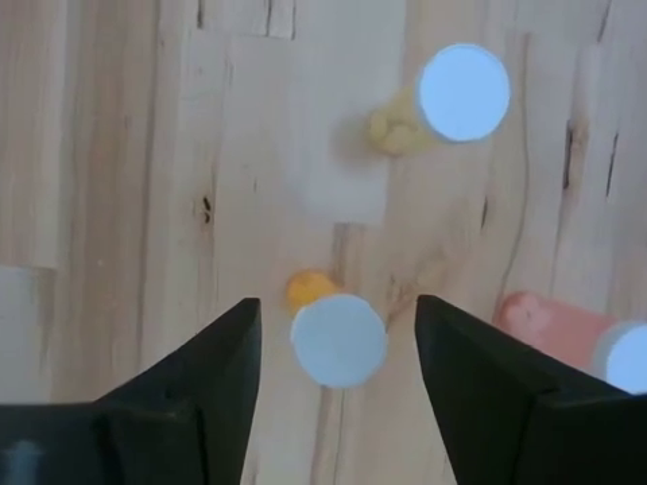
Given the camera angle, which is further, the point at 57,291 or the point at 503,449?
the point at 57,291

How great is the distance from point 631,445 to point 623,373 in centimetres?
12.0

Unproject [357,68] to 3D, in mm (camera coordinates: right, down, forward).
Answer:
(14, -73, 184)

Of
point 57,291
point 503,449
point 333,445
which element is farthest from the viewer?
point 333,445

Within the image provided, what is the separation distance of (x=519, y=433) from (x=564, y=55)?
0.190m

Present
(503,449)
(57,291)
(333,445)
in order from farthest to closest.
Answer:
(333,445)
(57,291)
(503,449)

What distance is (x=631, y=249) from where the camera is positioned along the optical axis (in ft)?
0.712

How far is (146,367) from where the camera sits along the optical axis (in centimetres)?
17.7

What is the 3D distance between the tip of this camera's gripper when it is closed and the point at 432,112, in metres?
0.064

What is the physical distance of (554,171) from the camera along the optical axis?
8.07 inches

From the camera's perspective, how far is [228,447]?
0.083 metres

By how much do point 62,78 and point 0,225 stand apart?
0.063 metres

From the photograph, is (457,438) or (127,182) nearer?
(457,438)

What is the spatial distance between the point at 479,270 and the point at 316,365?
10.8 centimetres

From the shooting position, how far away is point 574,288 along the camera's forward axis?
21.3 cm

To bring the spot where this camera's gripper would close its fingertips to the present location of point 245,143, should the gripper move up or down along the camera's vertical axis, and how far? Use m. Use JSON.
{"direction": "up", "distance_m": 0.060}

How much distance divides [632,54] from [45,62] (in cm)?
25.0

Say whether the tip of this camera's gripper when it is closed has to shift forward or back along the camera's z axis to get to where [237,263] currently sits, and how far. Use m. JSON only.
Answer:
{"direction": "forward", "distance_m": 0.072}

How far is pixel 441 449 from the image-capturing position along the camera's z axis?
208mm

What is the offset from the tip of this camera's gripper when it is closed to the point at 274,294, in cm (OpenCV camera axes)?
(-2.2, 0.3, 7.6)

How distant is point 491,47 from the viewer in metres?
0.194

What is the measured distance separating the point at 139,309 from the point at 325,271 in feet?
0.260

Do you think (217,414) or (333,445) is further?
(333,445)

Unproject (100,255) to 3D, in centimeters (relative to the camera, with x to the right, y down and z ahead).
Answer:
(-9.0, 0.5, 16.9)

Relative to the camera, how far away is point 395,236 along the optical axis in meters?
0.194

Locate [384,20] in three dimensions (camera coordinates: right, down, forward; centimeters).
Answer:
(2.5, -9.2, 18.4)

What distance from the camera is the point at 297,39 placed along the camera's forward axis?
0.584ft
